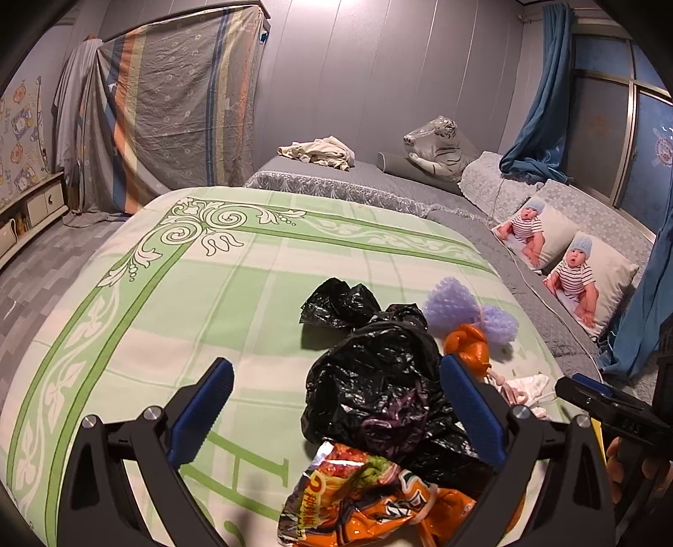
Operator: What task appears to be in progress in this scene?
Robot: Picking up items from a bed
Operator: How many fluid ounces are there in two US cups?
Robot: There are 16 US fluid ounces in two US cups.
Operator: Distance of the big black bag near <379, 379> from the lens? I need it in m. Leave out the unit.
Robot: 0.143
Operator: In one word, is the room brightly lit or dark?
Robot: Bright
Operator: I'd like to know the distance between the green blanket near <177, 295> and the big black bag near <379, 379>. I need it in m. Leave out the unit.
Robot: 0.230
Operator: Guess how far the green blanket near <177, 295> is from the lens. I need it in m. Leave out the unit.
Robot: 0.246
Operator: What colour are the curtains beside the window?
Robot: The curtains beside the window are blue.
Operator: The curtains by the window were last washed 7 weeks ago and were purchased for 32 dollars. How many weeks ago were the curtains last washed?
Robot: The curtains were last washed 7 weeks ago.
